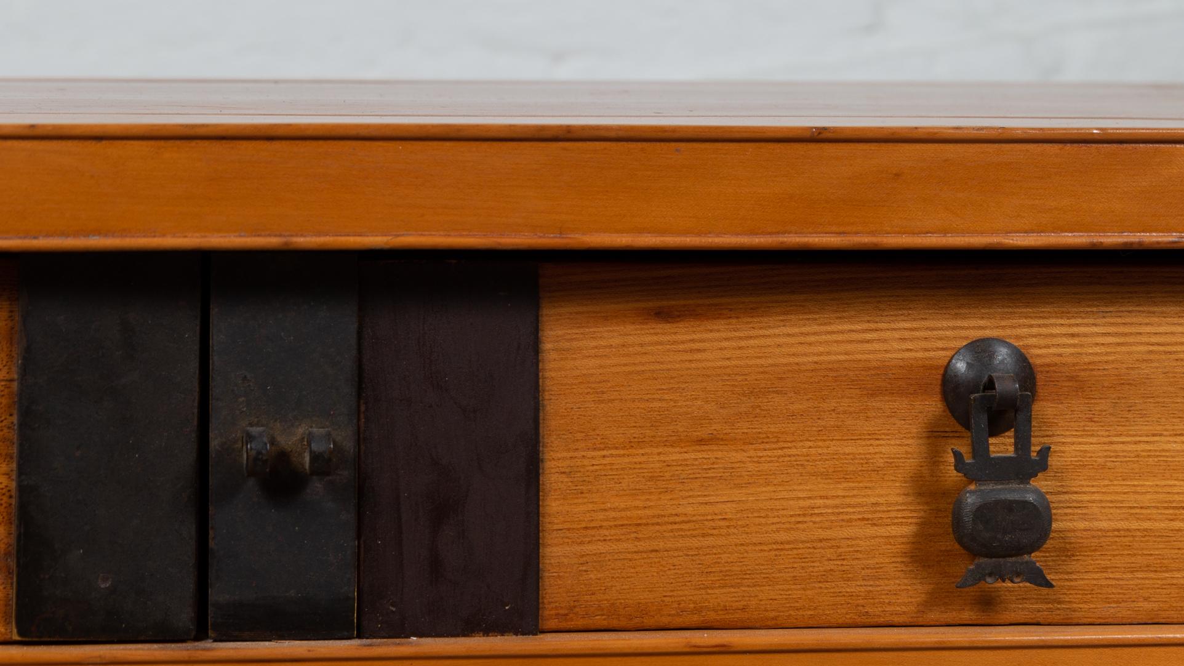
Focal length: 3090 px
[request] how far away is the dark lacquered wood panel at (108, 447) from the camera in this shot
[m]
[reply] 0.915m
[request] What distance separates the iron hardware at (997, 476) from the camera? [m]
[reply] 0.929m
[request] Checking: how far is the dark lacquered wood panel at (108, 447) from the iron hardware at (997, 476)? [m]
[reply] 0.264m
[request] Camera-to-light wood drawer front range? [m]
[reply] 0.945m
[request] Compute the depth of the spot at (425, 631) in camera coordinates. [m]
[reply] 0.935m
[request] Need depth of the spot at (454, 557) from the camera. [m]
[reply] 0.933m
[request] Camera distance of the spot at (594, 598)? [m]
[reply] 0.940m
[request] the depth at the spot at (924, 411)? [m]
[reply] 0.942m
